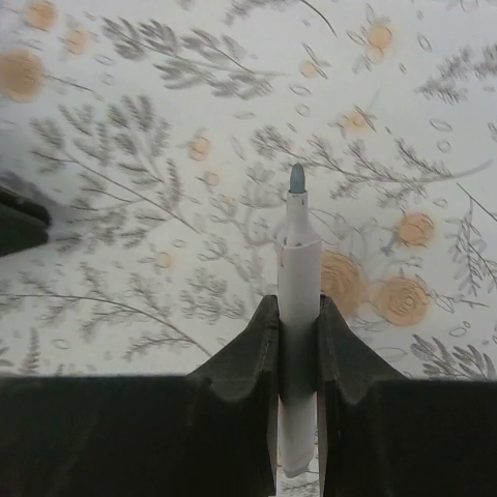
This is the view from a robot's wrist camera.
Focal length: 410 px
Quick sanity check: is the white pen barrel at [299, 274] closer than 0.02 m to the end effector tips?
No

